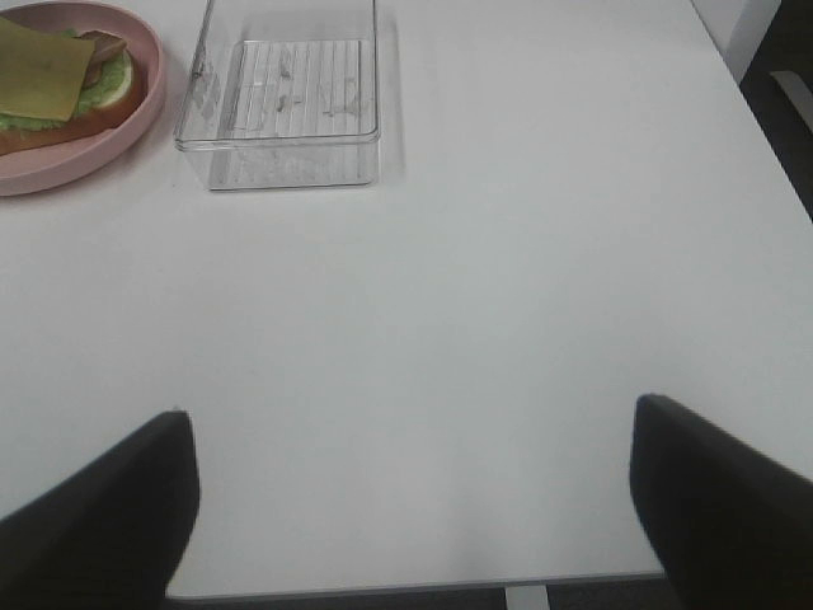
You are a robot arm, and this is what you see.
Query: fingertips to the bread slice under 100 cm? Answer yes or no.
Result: yes
